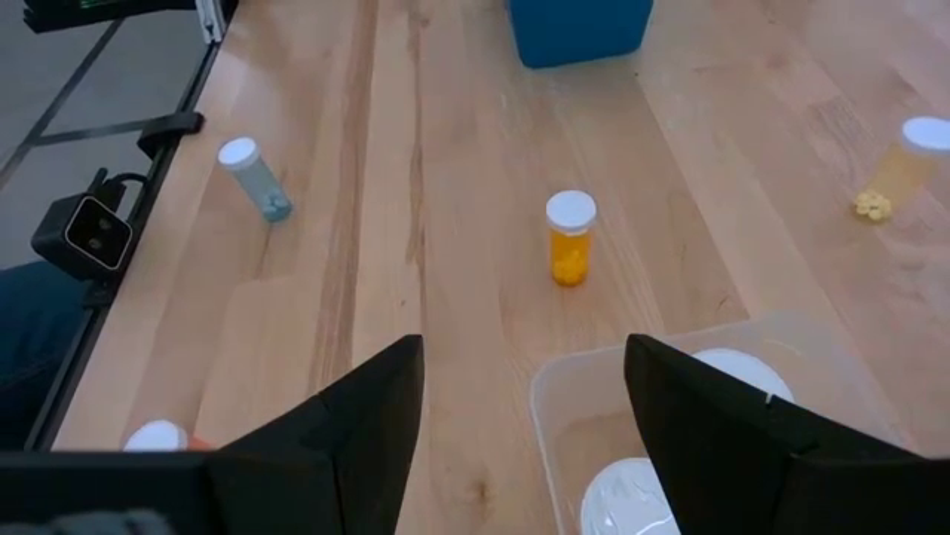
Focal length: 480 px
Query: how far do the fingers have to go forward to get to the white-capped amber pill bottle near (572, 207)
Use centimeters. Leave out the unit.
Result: 15.5
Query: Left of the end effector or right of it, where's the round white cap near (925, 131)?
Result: right
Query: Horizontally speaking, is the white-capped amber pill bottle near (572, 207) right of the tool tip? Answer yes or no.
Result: Yes
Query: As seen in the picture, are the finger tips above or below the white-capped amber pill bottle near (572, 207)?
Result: Below
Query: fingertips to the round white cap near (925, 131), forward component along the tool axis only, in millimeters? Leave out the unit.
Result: 166
